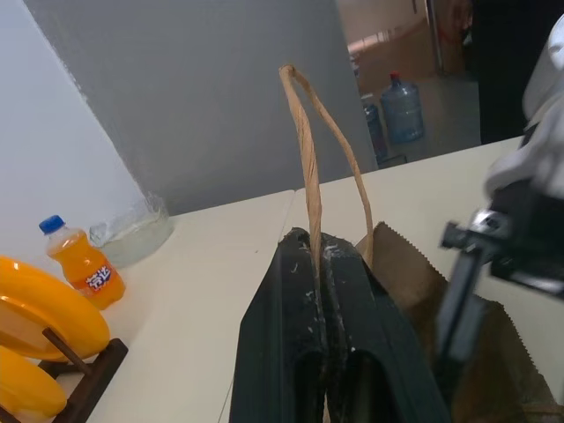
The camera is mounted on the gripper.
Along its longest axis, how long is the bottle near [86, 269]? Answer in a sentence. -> Judging from the image, the bottle near [86, 269] is about 149 mm long.
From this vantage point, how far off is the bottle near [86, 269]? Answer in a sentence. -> The bottle near [86, 269] lies at roughly 484 mm from the camera.
